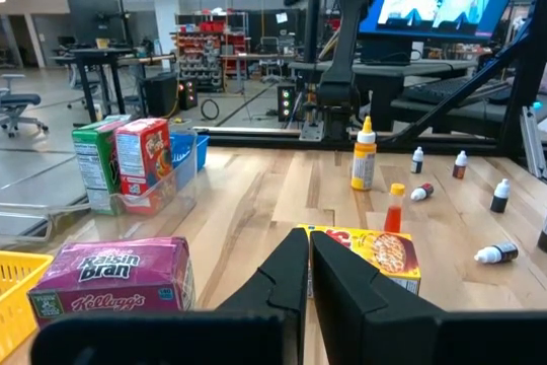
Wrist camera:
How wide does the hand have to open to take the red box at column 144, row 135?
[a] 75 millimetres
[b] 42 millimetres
[a]
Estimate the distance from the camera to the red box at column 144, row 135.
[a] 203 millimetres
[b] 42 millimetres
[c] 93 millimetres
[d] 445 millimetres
[d]
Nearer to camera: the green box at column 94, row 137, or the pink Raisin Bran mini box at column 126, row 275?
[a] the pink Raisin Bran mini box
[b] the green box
[a]
